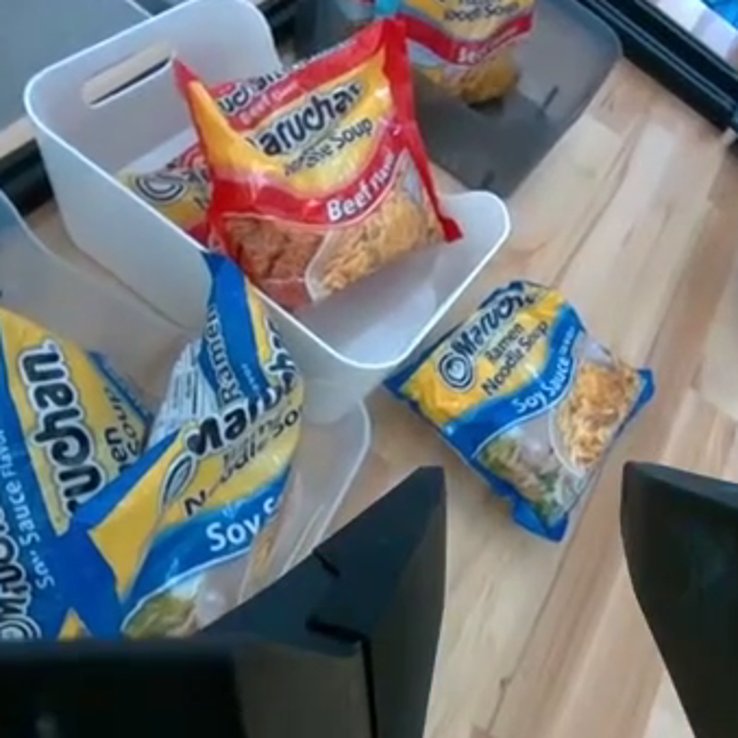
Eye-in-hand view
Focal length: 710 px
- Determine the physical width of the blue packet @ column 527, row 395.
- 0.106 m.
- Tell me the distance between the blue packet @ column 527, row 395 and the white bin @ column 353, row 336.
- 0.100 m.
